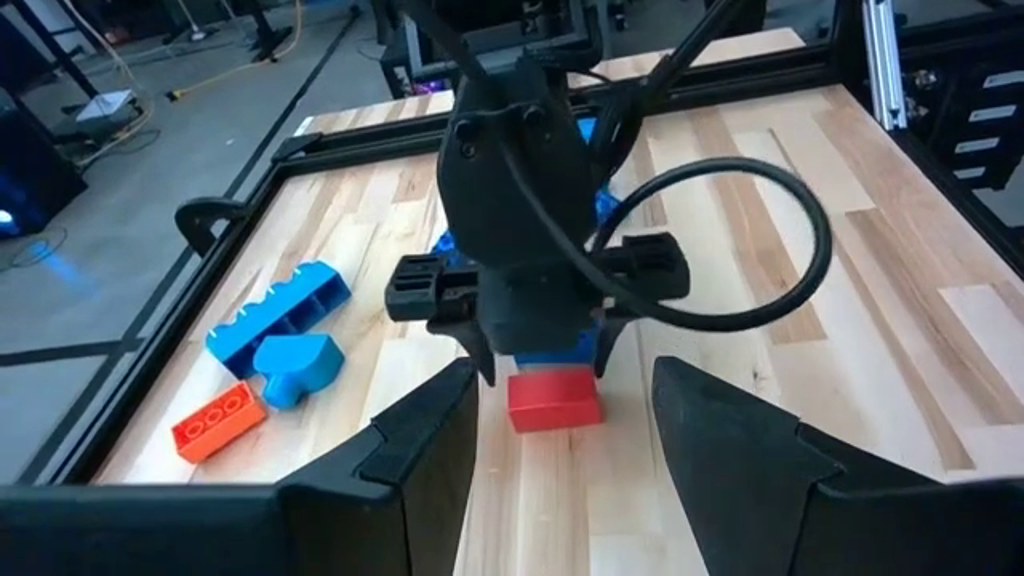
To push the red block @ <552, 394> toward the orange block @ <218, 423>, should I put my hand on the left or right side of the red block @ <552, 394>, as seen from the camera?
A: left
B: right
B
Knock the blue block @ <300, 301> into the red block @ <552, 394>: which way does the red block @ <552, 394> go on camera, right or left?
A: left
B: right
B
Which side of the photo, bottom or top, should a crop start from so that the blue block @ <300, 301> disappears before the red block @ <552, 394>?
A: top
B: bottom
A
